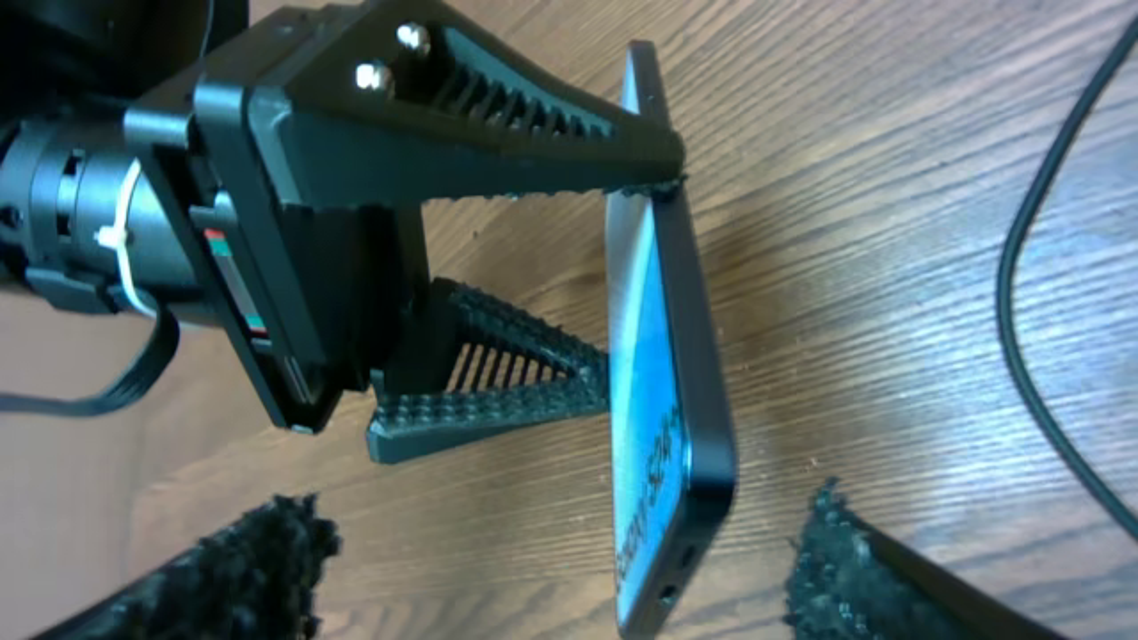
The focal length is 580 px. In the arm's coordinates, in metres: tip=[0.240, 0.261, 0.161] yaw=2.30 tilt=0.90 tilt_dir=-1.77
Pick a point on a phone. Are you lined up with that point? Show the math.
Phone: pixel (673, 432)
Going straight down, the gripper lands at: (830, 491)
Gap right in the picture: about 0.020 m, after correcting for the viewing angle (in raw pixels, the point is left of the landing spot)
Gap up in the picture: about 0.015 m
Picture right, in the arm's axes = (cos(yaw), sin(yaw)) = (cos(2.30), sin(2.30)) = (-0.666, 0.746)
Picture up, in the arm's axes = (-sin(yaw), cos(yaw)) = (-0.746, -0.666)
Move = gap right * picture right + gap up * picture up = 0.020 * (-0.666, 0.746) + 0.015 * (-0.746, -0.666) = (-0.025, 0.005) m
New position = tip + move = (0.240, 0.261) + (-0.025, 0.005) = (0.215, 0.266) m
Distance to move = sqrt((-0.025)^2 + 0.005^2) = 0.025 m
Lined up (within 0.02 m)? 0.025 >= 0.02, so no
